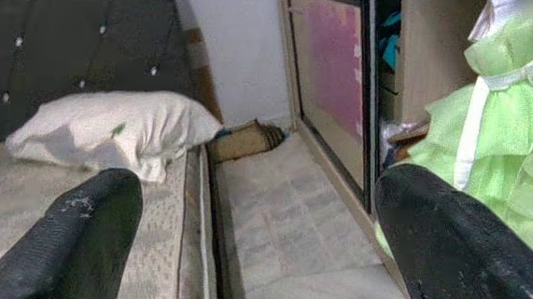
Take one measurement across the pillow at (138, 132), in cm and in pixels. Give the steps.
Actual size ≈ 53.9 cm
Endpoints: (35, 114), (201, 144)
Size in pixels = √((201 − 35)² + (144 − 114)²) = 169 px
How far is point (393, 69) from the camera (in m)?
1.05
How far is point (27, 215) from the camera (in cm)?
93.4
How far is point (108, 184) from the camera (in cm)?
8.5
